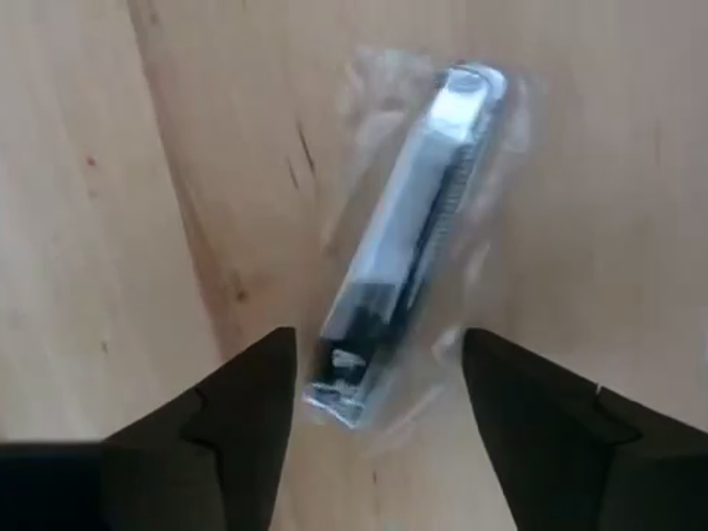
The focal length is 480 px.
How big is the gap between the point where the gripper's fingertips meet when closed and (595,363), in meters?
0.048

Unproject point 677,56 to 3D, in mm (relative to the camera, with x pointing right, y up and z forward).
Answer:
(63, 40, 94)

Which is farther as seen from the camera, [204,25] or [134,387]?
[134,387]

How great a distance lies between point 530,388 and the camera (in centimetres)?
7.6

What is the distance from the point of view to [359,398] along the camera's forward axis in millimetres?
112

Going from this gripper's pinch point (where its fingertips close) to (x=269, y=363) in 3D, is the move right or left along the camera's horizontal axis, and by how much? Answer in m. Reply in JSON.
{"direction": "left", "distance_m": 0.022}

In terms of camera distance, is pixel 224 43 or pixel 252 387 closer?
pixel 252 387

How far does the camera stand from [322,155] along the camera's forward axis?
0.103 m

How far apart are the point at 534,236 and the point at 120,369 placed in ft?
0.342

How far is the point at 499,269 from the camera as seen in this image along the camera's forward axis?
0.106 meters

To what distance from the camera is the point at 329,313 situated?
0.111 metres

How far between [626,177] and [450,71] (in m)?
0.042

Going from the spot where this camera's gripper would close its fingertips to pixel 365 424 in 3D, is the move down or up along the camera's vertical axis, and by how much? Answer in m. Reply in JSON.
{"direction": "down", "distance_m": 0.019}

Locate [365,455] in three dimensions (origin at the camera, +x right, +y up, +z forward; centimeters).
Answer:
(0.3, -4.8, 11.9)

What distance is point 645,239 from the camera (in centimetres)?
10.2

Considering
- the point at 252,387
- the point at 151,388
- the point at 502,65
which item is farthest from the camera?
the point at 151,388

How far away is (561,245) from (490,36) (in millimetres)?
46

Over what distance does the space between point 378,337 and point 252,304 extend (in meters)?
0.030

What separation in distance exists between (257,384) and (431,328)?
47 mm

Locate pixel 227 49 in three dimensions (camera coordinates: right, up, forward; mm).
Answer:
(-26, 45, 99)

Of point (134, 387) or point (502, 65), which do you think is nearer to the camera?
point (502, 65)

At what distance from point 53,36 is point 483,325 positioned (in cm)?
11.3

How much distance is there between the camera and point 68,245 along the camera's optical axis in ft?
0.366

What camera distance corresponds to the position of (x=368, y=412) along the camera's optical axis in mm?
114

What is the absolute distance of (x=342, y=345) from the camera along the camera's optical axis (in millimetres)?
109

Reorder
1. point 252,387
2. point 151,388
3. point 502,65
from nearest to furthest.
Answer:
1. point 252,387
2. point 502,65
3. point 151,388

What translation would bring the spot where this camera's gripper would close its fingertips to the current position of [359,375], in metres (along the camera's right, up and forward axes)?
(-0.006, -0.005, 0.000)
